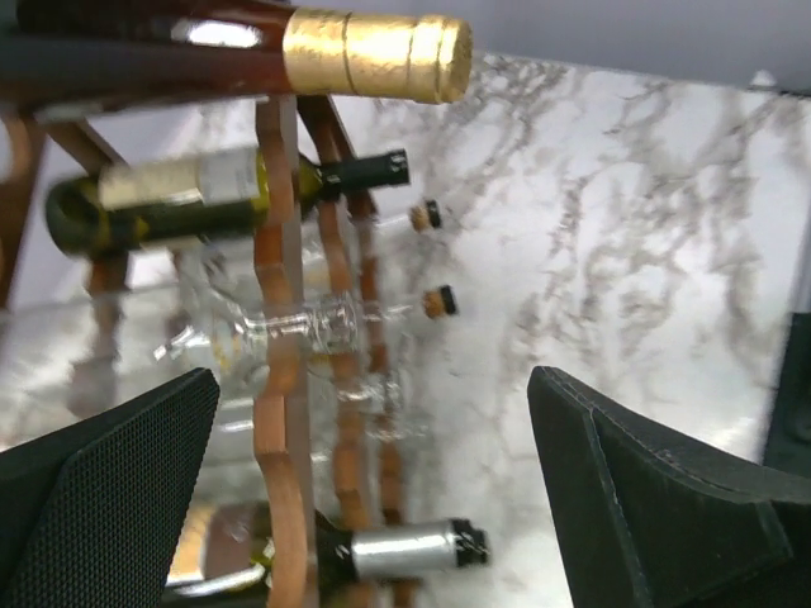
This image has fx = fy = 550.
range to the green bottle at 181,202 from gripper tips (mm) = 331
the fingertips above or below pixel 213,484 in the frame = above
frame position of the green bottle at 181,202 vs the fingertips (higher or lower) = higher
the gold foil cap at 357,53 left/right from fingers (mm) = 6 to the left
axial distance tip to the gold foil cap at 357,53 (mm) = 113
